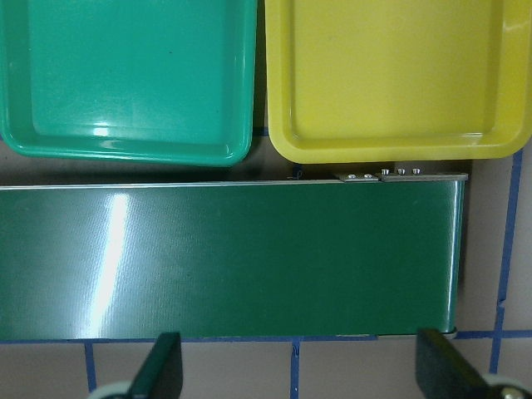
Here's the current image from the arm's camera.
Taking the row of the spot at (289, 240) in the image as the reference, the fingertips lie below it.
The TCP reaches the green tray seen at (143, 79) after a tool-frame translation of 14.1 centimeters to the left, 16.0 centimeters up and 25.3 centimeters forward.
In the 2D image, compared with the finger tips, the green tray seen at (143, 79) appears higher.
